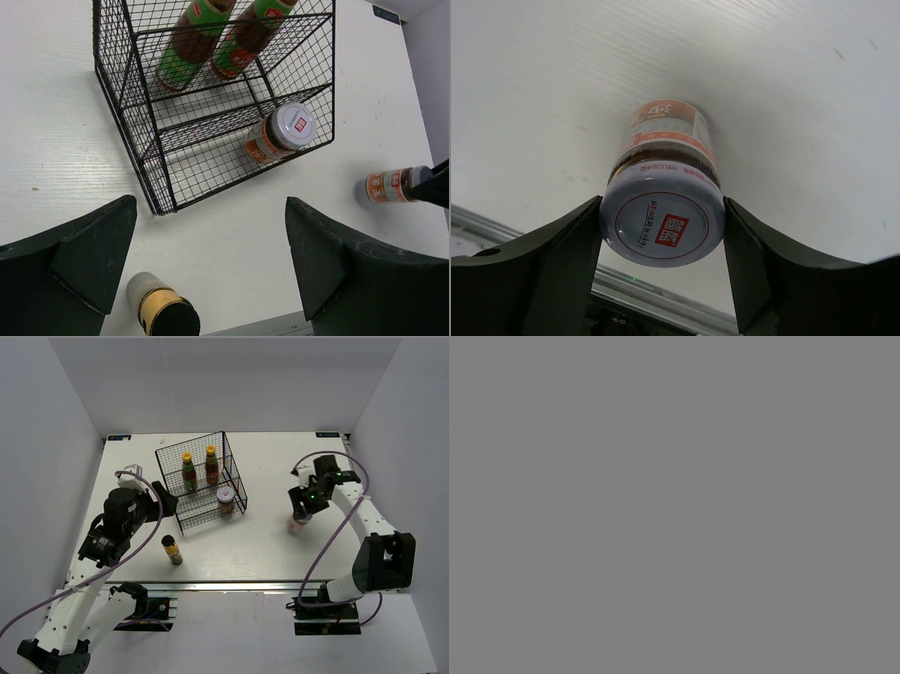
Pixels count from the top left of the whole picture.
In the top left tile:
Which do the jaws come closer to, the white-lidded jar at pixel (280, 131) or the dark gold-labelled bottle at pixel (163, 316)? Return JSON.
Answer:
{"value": "dark gold-labelled bottle"}
